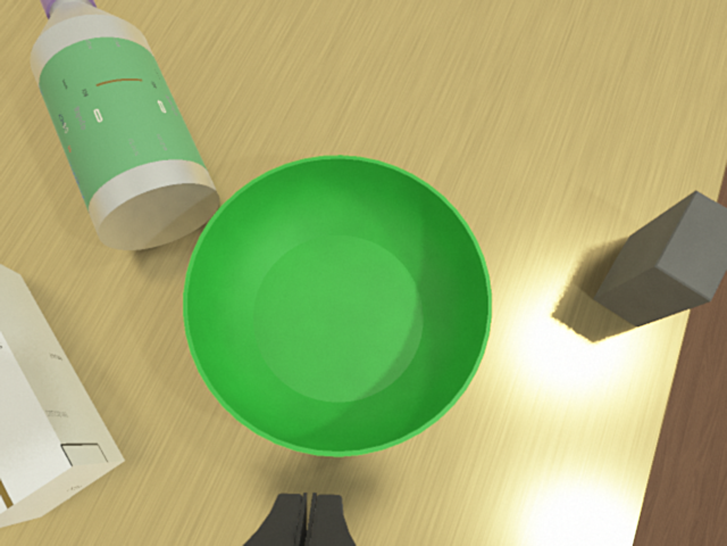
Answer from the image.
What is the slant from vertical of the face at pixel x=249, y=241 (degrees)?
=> 38
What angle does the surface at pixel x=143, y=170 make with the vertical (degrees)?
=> 81
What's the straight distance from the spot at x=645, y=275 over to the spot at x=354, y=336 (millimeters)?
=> 161
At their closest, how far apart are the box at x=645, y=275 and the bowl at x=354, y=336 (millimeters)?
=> 82
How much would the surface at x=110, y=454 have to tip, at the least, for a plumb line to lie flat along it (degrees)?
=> 0
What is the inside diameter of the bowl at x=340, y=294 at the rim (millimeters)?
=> 152
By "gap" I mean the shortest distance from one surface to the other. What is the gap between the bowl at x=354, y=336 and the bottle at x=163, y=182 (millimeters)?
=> 18
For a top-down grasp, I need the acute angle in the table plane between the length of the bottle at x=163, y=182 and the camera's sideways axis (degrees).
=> 63
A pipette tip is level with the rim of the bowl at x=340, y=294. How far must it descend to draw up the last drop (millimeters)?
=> 50
